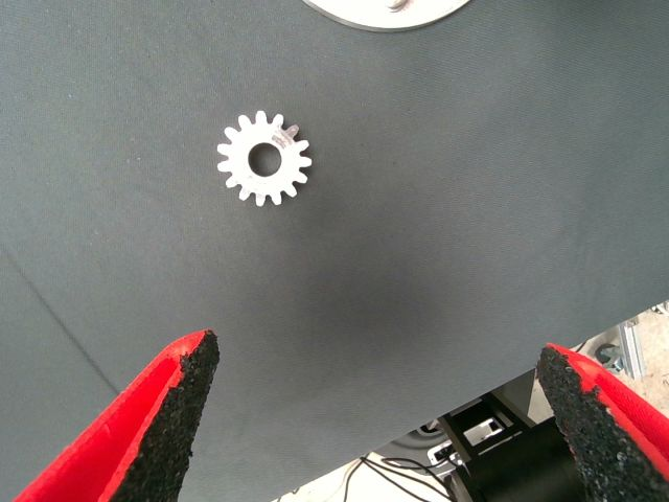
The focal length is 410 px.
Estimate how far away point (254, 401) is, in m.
0.236
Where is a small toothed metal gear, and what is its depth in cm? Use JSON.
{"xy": [252, 135], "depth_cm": 17.7}
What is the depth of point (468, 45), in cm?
20.2
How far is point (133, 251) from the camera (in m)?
0.205
